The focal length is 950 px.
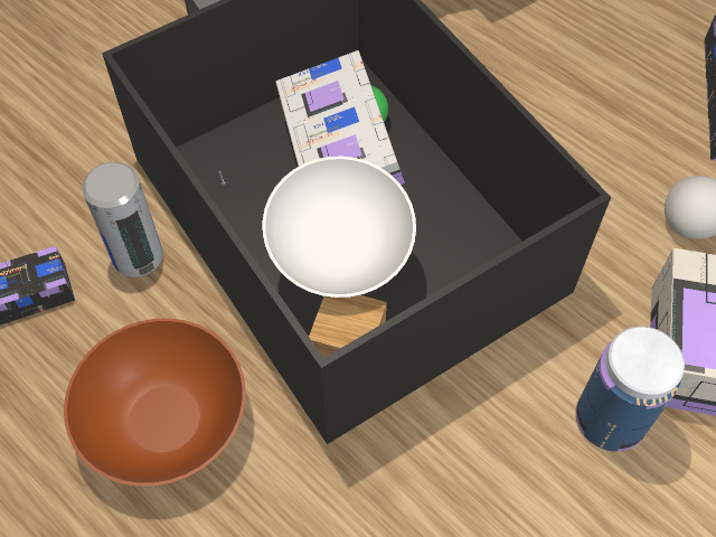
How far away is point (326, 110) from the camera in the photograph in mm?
988

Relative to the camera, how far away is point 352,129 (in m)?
0.97

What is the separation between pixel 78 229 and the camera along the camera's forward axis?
1.01 m

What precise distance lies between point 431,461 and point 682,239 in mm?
371

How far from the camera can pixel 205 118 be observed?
3.495 ft

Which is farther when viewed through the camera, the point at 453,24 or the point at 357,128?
the point at 453,24

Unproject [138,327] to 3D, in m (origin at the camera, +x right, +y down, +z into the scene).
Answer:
(-0.209, 0.056, 0.899)

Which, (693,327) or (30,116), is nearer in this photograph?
(693,327)

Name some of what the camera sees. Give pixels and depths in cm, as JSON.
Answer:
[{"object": "bowl", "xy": [339, 226], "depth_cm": 93.0}, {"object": "box", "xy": [336, 114], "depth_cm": 98.1}, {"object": "jar", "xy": [629, 388], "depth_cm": 77.8}]

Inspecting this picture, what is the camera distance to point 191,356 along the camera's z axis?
3.002 feet

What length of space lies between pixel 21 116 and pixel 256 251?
0.34m

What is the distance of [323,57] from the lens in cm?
110.5

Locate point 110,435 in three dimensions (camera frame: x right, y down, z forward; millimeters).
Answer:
(-231, 156, 884)

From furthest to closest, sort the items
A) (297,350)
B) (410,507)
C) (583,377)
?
1. (583,377)
2. (410,507)
3. (297,350)

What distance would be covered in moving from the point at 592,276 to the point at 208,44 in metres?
0.47

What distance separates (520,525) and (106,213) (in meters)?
0.47

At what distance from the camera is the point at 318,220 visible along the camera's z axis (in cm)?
93.1

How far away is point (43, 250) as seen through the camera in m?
0.96
